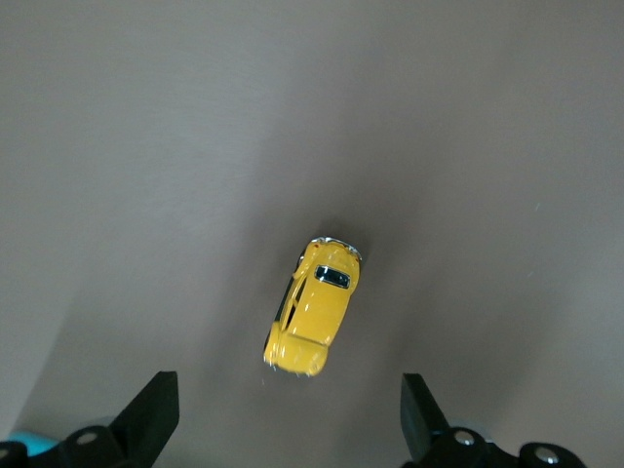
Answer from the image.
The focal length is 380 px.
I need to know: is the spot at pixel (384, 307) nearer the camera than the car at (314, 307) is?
No.
